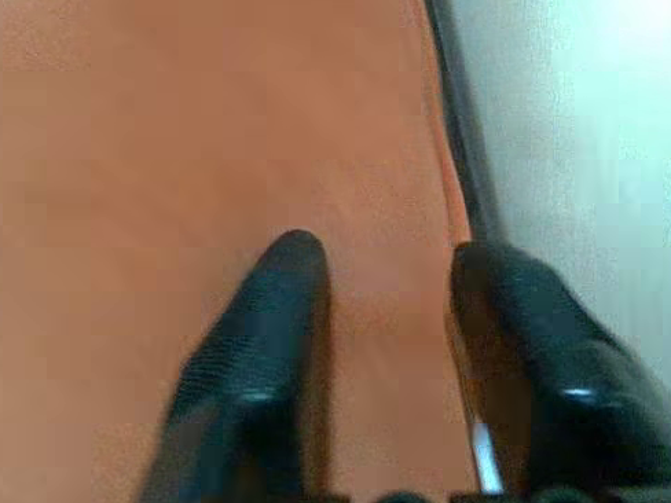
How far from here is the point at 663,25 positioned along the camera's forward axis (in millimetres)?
140

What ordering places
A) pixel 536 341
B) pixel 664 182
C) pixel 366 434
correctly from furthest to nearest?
pixel 664 182
pixel 366 434
pixel 536 341

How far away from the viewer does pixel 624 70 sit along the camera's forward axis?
147 mm

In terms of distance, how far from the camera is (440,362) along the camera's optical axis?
0.106 meters

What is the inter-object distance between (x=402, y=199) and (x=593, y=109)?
2.75 inches

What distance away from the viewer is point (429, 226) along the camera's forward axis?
4.83 inches

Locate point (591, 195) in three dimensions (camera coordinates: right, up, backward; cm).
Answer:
(6.8, 1.5, -14.5)

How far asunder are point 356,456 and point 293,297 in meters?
0.039

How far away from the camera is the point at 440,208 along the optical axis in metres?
0.128

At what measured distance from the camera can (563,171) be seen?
149 mm

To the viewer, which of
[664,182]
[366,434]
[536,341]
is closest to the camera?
[536,341]

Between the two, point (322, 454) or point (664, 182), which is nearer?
point (322, 454)

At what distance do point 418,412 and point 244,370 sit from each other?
0.047 meters

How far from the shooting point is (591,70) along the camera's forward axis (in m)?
0.155

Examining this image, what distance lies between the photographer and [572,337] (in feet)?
0.220

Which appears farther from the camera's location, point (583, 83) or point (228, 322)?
point (583, 83)

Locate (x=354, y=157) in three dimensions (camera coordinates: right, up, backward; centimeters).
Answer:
(0.4, 2.1, -12.5)

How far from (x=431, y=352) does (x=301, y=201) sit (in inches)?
1.63

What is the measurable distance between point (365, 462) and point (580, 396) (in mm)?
47

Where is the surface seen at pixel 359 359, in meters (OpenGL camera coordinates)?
(0.005, -0.020, -0.104)

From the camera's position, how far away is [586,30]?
158 millimetres

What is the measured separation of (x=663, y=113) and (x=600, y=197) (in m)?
0.026
